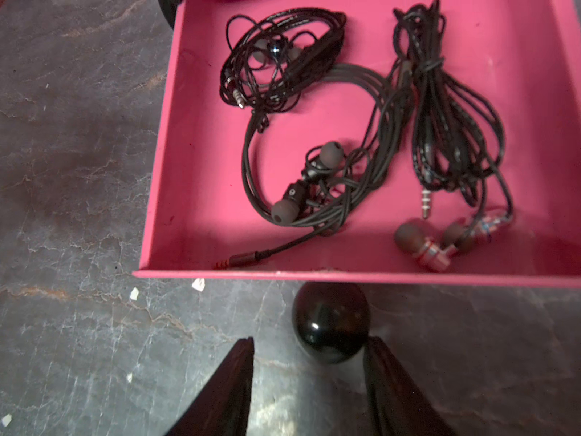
- How far does the camera sit from the bottom drawer at (202, 169)?
(A) 9.1cm
(B) 38.2cm
(C) 14.7cm
(D) 23.7cm
- C
- Which is farther out, the spot at pixel (31, 304) or the spot at pixel (571, 82)?
(A) the spot at pixel (31, 304)
(B) the spot at pixel (571, 82)
- A
- Need the closer of the spot at pixel (121, 241) and the spot at pixel (223, 153) to the camera.
(A) the spot at pixel (223, 153)
(B) the spot at pixel (121, 241)
- A
- How much distance lies between the bottom drawer at (202, 169) and the spot at pixel (486, 315), point to point?
(A) 51.3cm
(B) 93.2cm
(C) 28.2cm
(D) 15.5cm
- D
